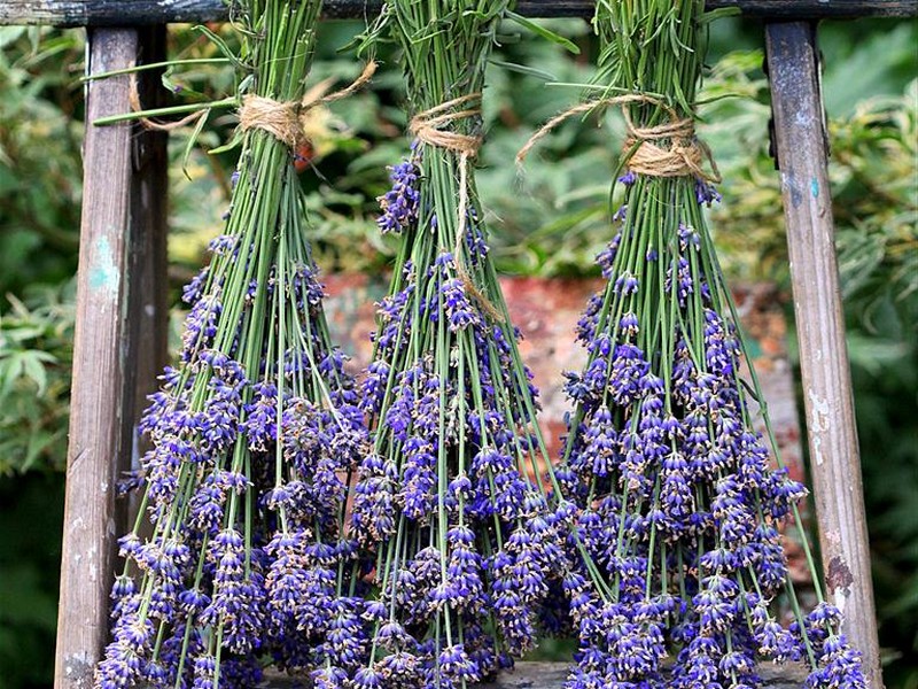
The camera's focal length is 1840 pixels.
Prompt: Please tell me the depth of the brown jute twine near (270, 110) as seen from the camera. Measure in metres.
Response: about 0.877m

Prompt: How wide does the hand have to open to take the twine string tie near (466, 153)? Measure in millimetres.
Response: about 3mm

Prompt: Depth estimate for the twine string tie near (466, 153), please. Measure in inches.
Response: about 34.4in

